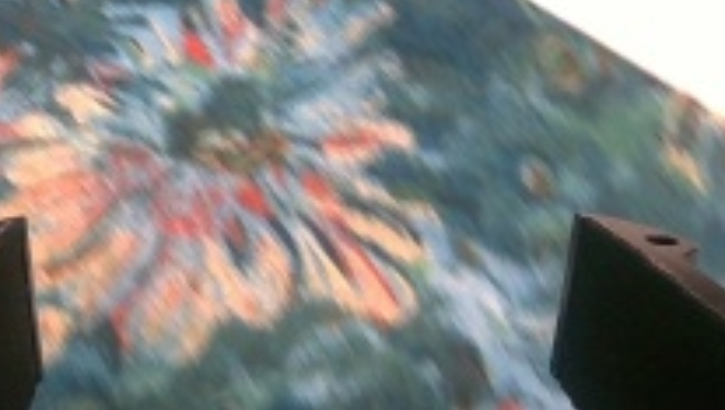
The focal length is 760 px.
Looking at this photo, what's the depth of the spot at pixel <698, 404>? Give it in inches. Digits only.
3.4
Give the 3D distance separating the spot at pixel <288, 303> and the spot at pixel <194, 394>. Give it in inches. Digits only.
1.3
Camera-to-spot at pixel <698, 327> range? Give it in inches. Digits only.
3.4
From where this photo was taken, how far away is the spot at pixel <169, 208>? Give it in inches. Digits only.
7.7
